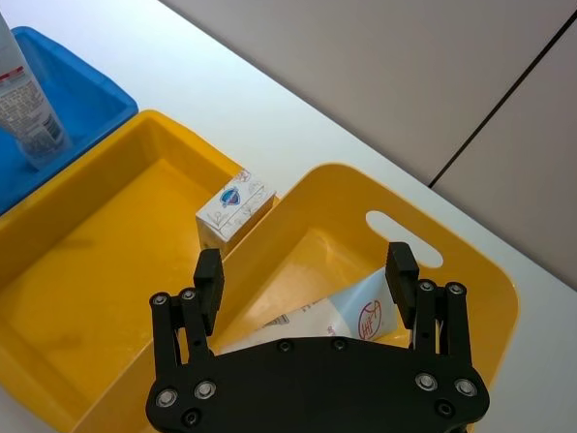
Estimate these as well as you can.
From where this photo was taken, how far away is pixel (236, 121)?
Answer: 0.469 m
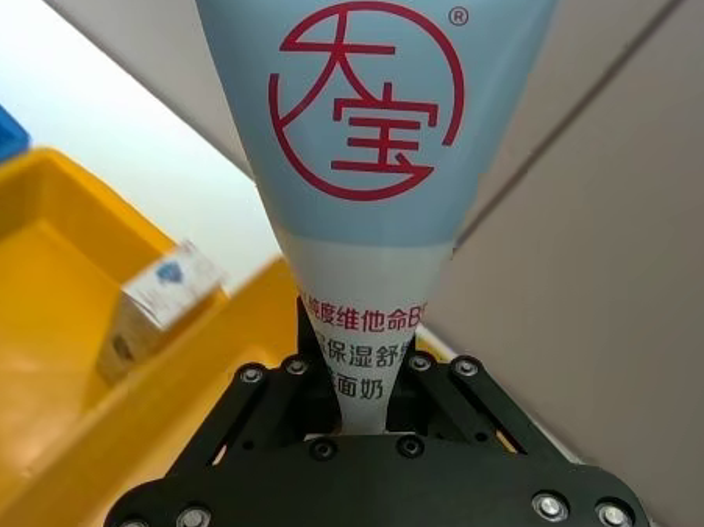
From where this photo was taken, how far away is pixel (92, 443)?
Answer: 0.320 m
